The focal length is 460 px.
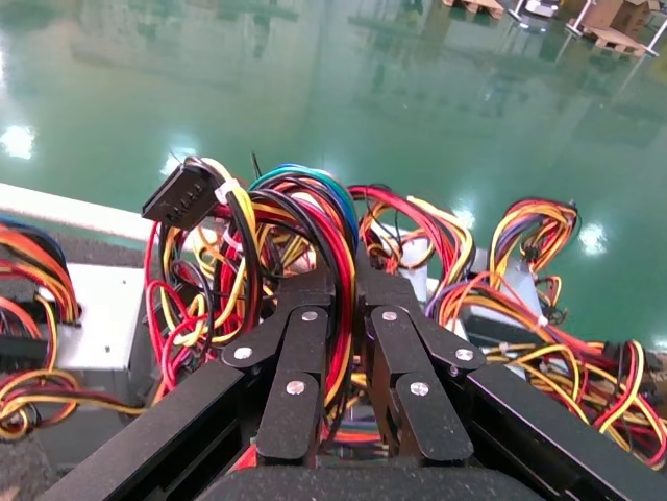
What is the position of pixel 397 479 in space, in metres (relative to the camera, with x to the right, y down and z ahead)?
(0.009, 0.034, 0.066)

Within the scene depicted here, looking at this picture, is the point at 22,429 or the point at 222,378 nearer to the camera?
the point at 222,378

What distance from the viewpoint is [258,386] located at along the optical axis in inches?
4.16

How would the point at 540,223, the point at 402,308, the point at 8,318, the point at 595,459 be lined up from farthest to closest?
the point at 540,223 → the point at 8,318 → the point at 402,308 → the point at 595,459

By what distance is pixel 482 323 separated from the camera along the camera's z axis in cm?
35.4

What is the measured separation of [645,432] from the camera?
10.88 inches

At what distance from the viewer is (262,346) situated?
11.1 centimetres

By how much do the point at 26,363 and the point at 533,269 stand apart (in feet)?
1.373

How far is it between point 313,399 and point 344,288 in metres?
0.065

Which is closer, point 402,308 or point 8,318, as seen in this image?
point 402,308

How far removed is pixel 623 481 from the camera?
74 millimetres

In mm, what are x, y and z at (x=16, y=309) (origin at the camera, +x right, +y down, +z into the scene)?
(-185, 34, 255)

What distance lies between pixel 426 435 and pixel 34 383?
252 mm

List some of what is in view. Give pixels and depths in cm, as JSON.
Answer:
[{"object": "power supply", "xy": [99, 313], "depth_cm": 29.6}]

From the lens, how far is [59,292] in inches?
10.80

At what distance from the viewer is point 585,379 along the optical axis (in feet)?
0.950

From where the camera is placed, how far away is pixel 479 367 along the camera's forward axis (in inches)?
4.12

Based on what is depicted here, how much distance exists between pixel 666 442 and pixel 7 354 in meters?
0.368
